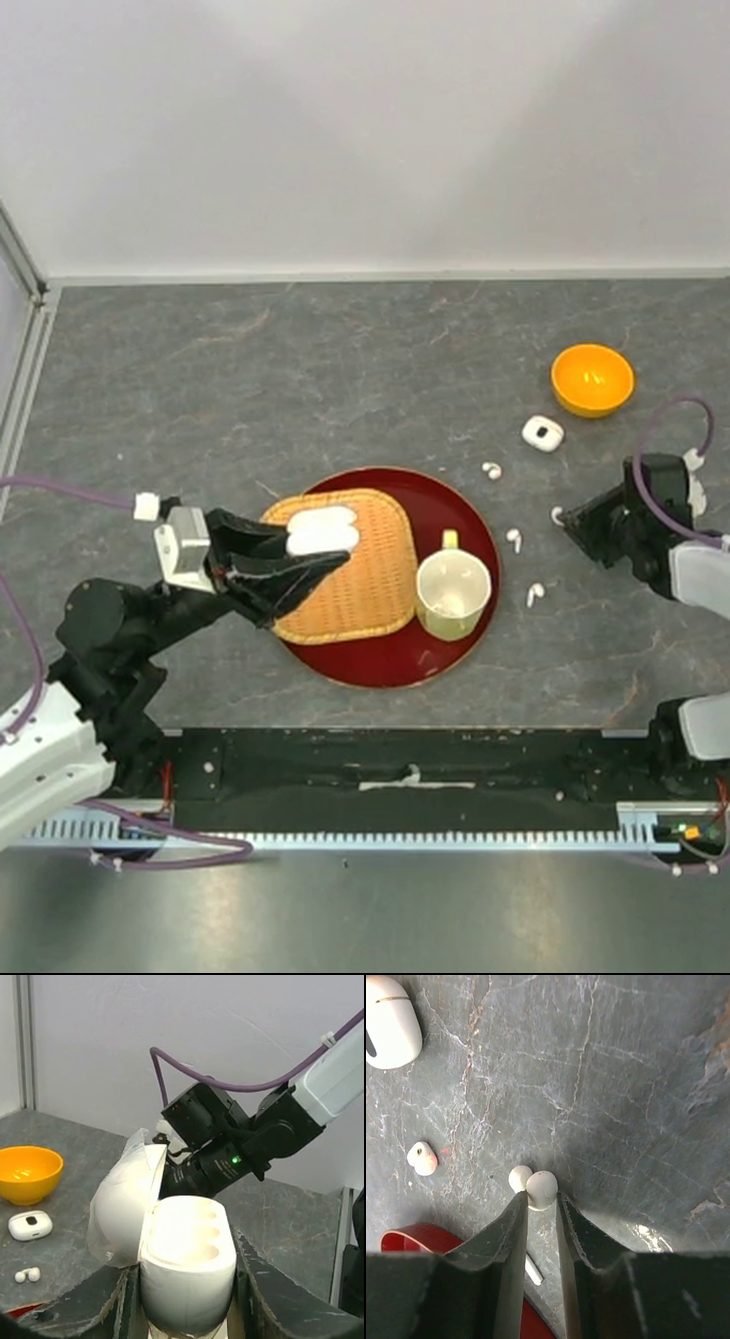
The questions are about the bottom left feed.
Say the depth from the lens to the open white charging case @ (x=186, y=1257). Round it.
The open white charging case @ (x=186, y=1257) sits about 10cm away.
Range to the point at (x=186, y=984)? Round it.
It's about 78cm away.
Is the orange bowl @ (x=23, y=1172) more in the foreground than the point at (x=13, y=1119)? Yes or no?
yes
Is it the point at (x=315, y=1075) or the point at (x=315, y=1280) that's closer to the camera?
The point at (x=315, y=1075), by the look of it.
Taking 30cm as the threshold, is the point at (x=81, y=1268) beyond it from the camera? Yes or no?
yes
